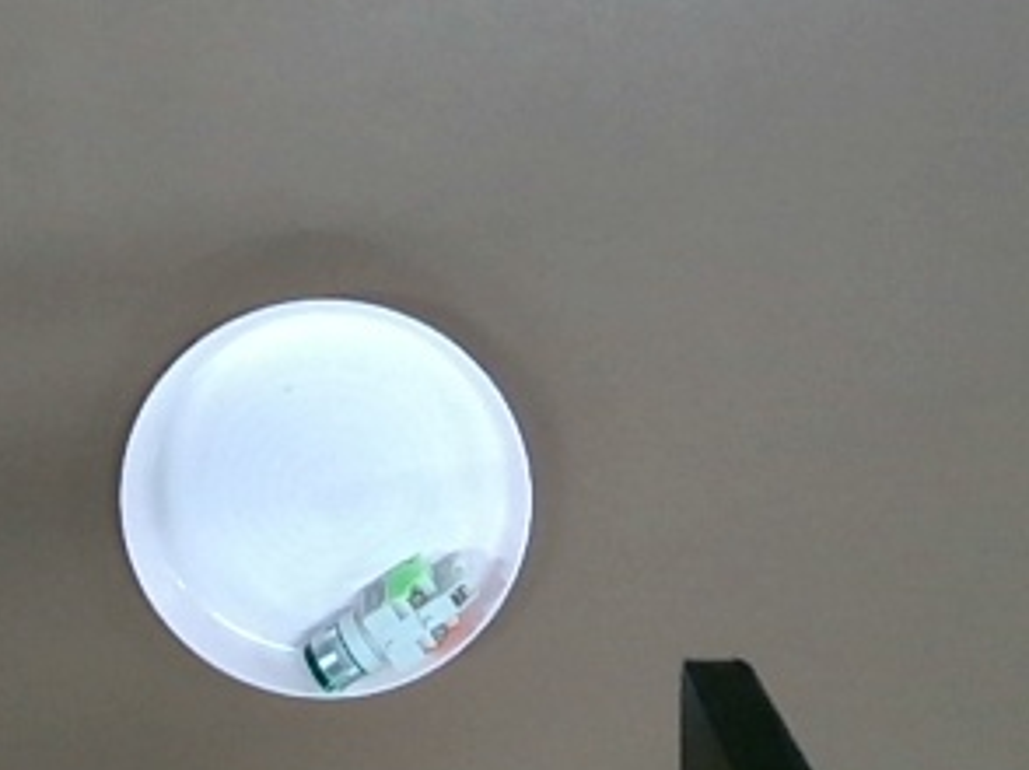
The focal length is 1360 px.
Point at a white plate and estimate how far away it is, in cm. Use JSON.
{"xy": [288, 467], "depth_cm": 61.9}
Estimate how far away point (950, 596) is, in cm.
62.8
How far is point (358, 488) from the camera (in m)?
0.62
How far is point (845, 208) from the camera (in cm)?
61.1
